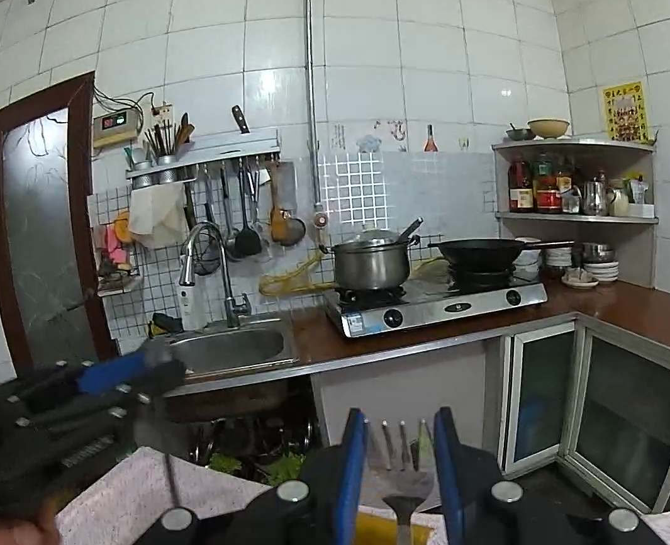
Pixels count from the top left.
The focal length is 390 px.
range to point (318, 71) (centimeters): 142.8
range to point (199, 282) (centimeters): 143.7
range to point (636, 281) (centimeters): 136.3
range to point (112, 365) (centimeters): 21.2
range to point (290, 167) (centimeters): 143.6
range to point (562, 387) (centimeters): 119.2
